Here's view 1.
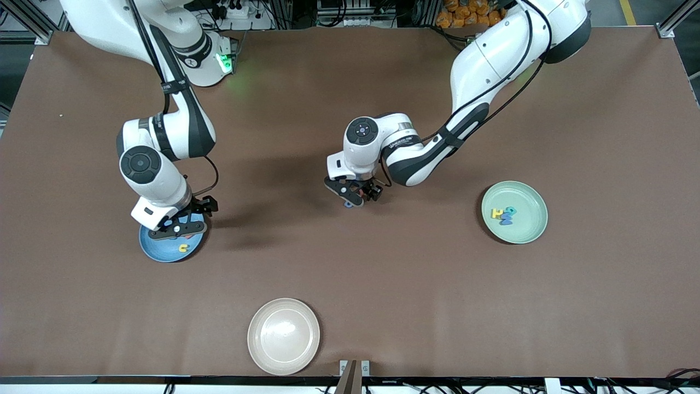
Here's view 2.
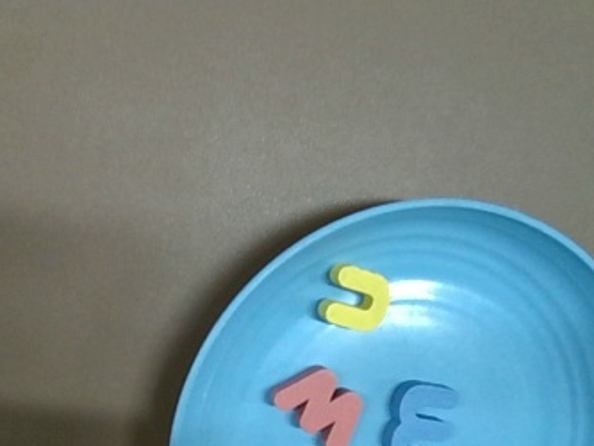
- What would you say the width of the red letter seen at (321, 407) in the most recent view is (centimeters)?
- 2.2 cm
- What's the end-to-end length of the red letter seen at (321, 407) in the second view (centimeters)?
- 3.3 cm
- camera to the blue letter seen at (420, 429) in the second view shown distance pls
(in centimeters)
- 27.4 cm
